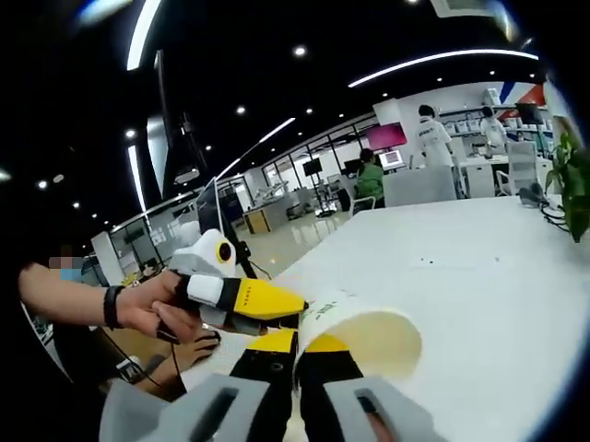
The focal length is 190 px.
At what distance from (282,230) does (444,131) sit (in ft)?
12.864

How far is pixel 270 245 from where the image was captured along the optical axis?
3.791 m

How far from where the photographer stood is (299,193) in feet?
17.918

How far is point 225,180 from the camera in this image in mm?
5145

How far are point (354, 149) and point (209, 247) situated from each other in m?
4.974

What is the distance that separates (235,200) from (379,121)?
4333mm

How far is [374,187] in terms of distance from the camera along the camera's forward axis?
77.71 inches

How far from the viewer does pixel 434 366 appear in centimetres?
18.3

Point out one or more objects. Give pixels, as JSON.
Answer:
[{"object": "dark ceiling", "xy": [277, 55]}, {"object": "cup", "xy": [373, 337]}]

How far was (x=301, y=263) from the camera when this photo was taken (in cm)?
74.8

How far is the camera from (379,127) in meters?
2.225

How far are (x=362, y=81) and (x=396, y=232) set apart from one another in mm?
3406

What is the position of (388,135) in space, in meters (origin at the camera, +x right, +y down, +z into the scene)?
(1.281, -1.385, 2.203)

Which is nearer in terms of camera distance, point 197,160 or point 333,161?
point 197,160

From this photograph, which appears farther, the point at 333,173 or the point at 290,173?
the point at 290,173

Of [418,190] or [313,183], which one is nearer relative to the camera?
[418,190]

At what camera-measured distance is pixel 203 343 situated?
0.384 metres

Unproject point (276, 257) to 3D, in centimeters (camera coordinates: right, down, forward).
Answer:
(-31.7, 34.8, 304.2)
